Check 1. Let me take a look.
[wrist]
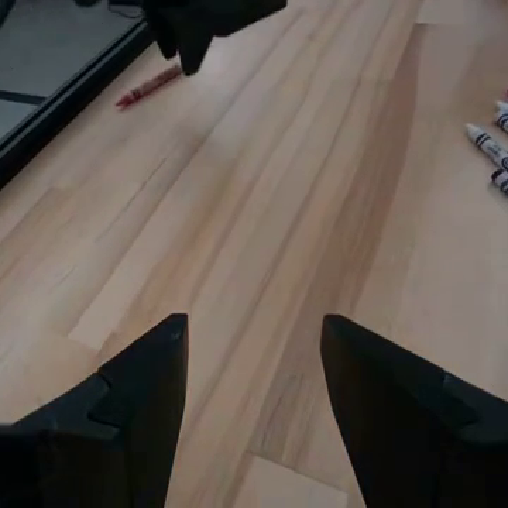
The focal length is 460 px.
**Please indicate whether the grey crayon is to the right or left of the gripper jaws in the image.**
Right.

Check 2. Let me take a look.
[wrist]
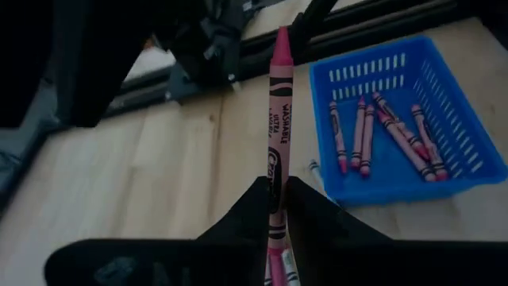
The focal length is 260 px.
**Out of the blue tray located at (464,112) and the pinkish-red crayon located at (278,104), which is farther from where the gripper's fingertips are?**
The blue tray.

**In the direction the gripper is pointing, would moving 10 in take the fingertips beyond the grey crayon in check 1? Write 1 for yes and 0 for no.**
1

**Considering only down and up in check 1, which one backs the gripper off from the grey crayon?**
Down.

